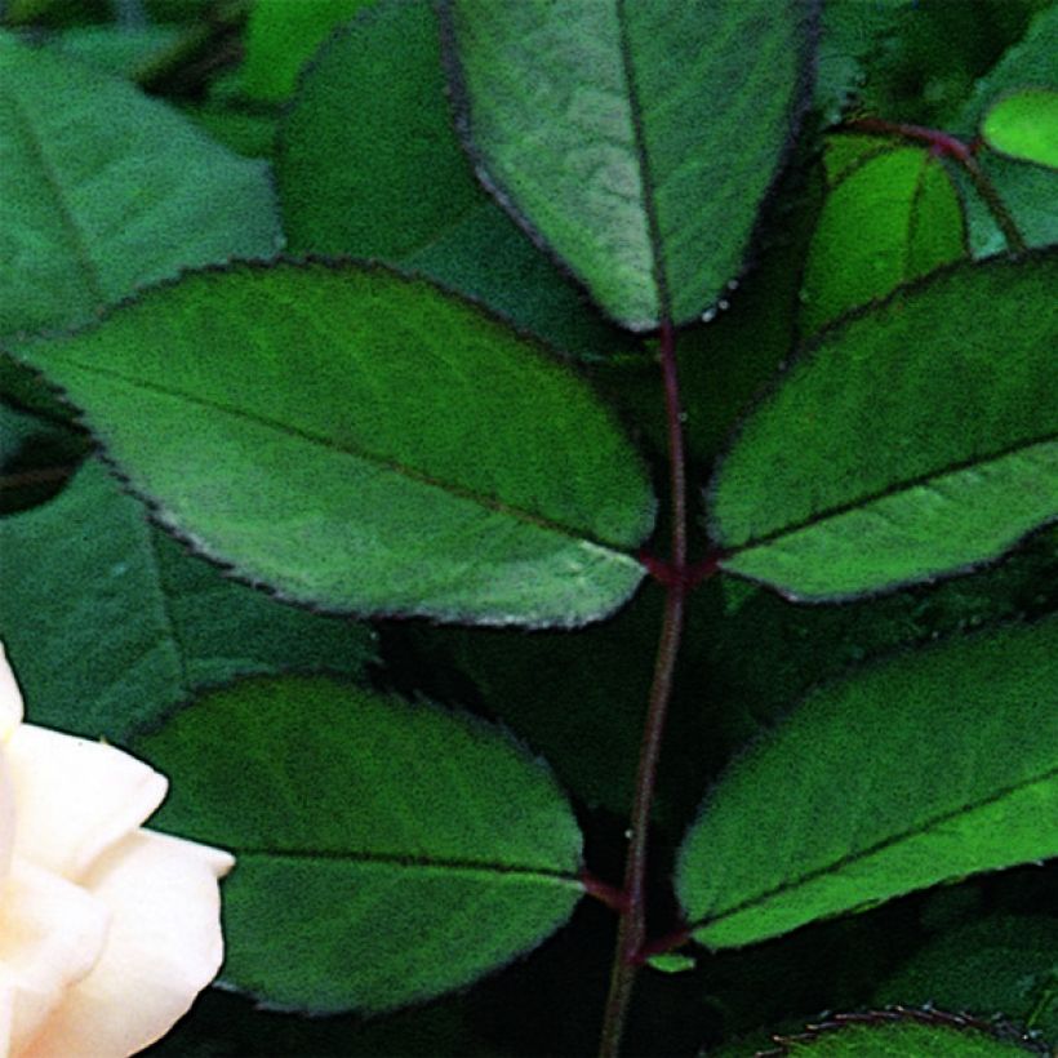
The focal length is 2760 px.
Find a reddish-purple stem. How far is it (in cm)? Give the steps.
Position in the image: (961, 159)
Edges: (858, 118), (1027, 247)
Span in the image = √((1027 - 858)² + (247 - 118)²) = 213 px
Real span ≈ 1.8 cm
Distance = focal length × real span / span in the image = 2760 × 1.8 / 213 = 23.3 cm
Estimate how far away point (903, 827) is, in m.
0.200
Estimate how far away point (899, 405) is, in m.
0.203
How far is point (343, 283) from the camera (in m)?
0.206
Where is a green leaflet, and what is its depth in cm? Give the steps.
Position in the image: (363, 443)
Edges: (38, 345), (641, 536)
Span in the image = √((641 - 38)² + (536 - 345)²) = 633 px
Real span ≈ 4.7 cm
Distance = focal length × real span / span in the image = 2760 × 4.7 / 633 = 20.5 cm
